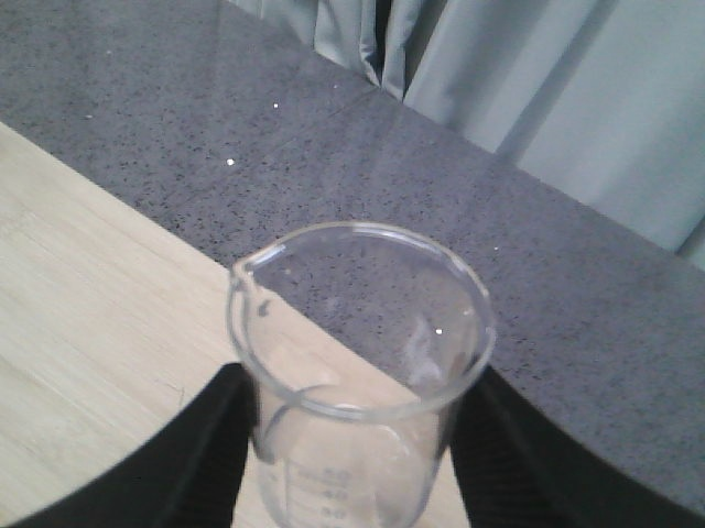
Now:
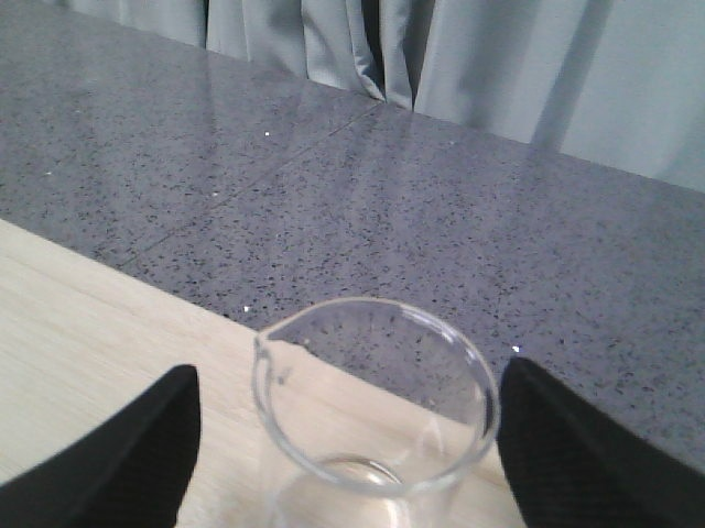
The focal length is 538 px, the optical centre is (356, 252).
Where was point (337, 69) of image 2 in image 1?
[342, 48]
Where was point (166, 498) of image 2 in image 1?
on the gripper
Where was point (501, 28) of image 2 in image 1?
[493, 49]
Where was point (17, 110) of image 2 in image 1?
[53, 42]
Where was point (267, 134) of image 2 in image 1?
[275, 106]
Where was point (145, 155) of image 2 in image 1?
[171, 111]
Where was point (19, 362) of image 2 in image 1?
[100, 294]
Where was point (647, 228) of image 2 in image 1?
[569, 249]
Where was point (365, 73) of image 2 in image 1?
[367, 59]
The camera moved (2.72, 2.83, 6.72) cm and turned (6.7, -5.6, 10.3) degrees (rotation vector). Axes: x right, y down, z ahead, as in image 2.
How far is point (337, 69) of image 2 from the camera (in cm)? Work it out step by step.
Same point in image 1: (342, 48)
Lens distortion: small
Corrected for the turn = (342, 48) rotated by (-6.7, 5.6, -10.3) degrees = (365, 118)
Parallax in y = 118 - 69 = 49 px
Pixels from centre = 118 - 252 = -134 px
Depth = (focal length · move down - pixels from centre · move ahead) / parallax = (538 · 2.83 - (-134) · 6.72) / 49 = (1522.54 - (-900.48)) / 49 = 2423.02 / 49 = 49.4 cm
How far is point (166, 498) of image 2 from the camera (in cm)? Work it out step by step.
Same point in image 1: it moves with the camera, so can't triangulate
Depth ≈ 9.2 cm
